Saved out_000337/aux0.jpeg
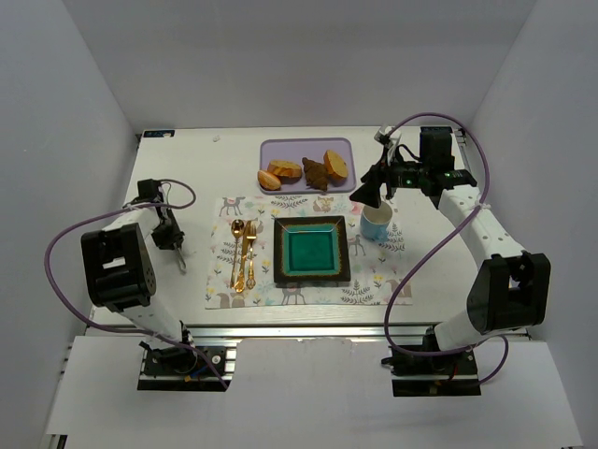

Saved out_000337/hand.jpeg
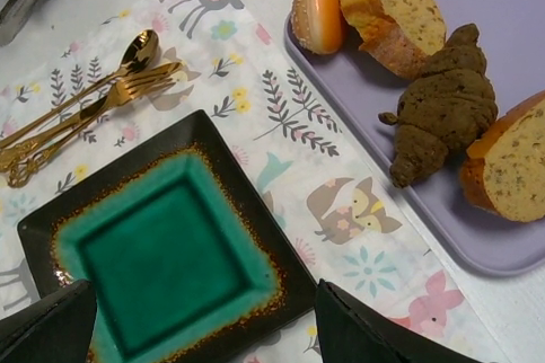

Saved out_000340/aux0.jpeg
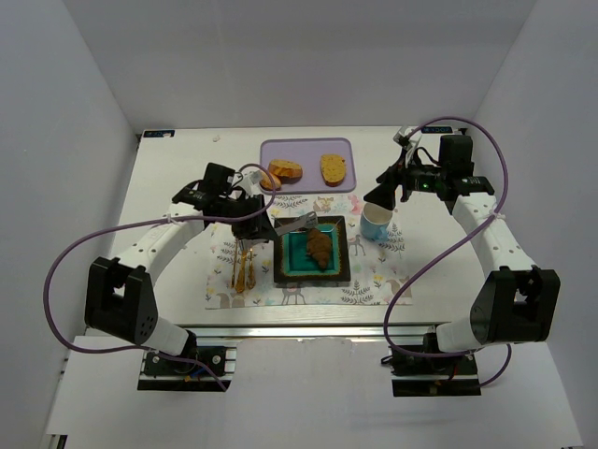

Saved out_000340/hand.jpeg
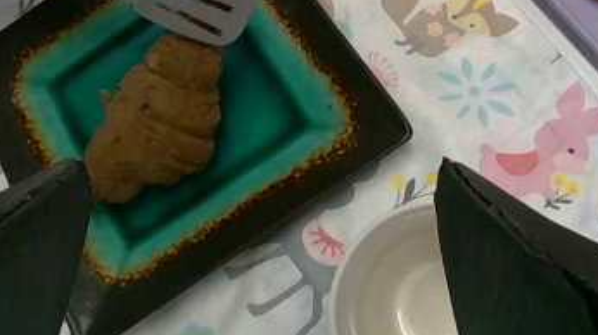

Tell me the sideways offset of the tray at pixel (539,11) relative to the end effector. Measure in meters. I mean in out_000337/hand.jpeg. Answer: right 0.269
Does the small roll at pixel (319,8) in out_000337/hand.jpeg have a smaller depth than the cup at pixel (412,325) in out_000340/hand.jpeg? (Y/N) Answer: N
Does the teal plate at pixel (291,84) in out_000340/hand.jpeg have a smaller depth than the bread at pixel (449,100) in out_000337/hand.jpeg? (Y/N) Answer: N
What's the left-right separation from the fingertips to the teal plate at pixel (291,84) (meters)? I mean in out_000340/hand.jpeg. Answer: right 0.005
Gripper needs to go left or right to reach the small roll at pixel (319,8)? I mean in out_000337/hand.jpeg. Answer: right
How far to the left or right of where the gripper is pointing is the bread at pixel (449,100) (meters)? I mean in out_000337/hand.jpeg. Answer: right 0.160
